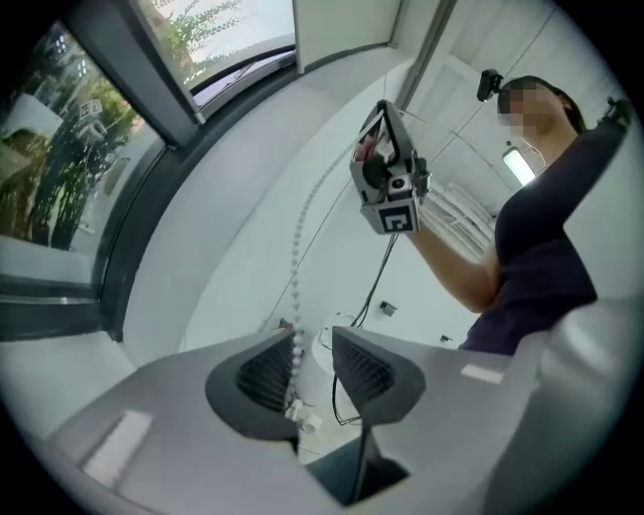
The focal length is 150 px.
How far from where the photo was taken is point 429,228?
232 millimetres

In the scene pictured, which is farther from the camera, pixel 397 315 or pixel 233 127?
pixel 397 315

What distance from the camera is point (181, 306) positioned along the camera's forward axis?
0.827 ft

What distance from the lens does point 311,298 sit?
1.700 m

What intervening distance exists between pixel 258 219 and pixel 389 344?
312 millimetres

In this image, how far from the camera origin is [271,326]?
4.350 ft

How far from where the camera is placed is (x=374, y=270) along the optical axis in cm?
180.4

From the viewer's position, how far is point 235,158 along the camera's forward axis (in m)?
0.286

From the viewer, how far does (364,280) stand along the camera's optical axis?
5.835ft

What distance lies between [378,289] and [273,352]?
190.2 cm

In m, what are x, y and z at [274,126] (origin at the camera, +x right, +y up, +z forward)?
(-0.107, 0.316, 0.298)

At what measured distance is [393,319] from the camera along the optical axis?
68.24 inches

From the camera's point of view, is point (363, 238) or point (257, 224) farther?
point (363, 238)

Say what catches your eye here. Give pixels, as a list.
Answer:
- bead chain (296, 282)

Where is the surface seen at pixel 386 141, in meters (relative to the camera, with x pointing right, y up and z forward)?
(0.846, 1.401, 1.517)

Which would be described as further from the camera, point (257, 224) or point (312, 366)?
point (312, 366)

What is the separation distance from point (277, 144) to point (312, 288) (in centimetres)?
156.3

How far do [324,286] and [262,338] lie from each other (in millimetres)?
1675
